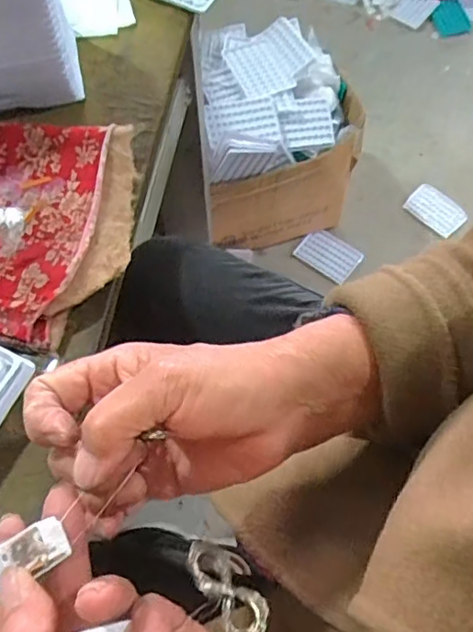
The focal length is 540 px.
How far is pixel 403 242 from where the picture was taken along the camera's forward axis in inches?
46.53

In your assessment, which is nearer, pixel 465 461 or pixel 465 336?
pixel 465 461

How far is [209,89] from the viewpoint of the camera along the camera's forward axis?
3.058 feet

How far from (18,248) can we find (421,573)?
1.018ft

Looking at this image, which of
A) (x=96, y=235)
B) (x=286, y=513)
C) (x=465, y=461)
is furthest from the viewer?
(x=96, y=235)

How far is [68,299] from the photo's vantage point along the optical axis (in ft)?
1.163

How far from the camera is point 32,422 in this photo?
0.237 metres

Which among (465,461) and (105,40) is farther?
(105,40)

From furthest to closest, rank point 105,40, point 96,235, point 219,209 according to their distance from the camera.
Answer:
point 219,209, point 105,40, point 96,235

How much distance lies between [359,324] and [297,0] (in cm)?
153.6

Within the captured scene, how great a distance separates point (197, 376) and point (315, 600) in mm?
166

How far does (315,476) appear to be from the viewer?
34.1 cm

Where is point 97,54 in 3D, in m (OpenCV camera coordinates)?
(-0.119, -0.224, 0.460)

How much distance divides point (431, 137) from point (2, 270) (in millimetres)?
1224

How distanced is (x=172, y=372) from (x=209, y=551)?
9.9cm

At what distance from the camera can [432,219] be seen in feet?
3.937

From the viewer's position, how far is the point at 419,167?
1303 mm

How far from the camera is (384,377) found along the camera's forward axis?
0.269 meters

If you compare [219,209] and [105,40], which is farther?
[219,209]

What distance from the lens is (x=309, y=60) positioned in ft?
3.047

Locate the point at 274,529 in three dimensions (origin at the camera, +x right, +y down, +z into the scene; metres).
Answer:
(0.023, 0.130, 0.339)

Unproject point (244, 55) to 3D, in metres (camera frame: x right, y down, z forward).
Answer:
(0.015, -0.466, 0.953)

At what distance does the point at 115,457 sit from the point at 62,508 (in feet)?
0.104
